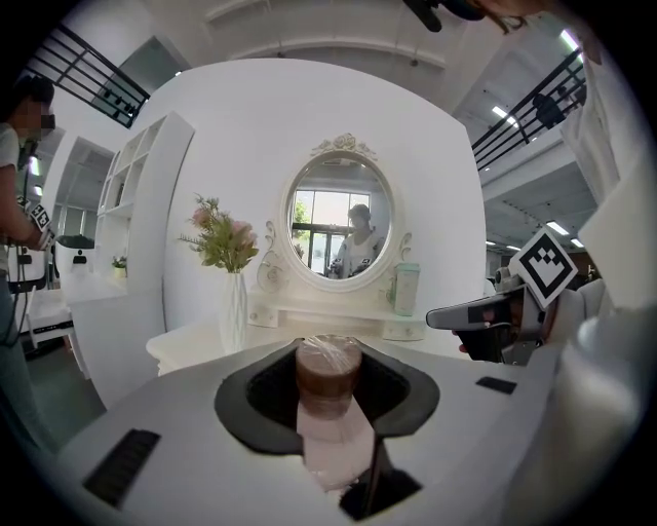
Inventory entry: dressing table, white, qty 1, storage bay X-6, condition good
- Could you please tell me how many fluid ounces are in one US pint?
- There are 16 US fluid ounces in one US pint.
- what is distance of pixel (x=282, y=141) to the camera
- About 25.2 in.
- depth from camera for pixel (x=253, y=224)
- About 25.1 in.
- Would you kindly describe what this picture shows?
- A wide-angle view shows a white dressing table with an ornate mirror and a vase of flowers, with a brownish container in front of it and people holding devices at the sides.
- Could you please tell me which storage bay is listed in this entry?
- X-6
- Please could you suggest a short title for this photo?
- White Vanity Through a Fisheye Lens
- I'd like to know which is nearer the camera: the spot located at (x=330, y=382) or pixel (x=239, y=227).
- The spot located at (x=330, y=382).
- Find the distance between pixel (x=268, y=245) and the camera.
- About 24.7 in.
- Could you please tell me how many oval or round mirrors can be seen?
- Just one
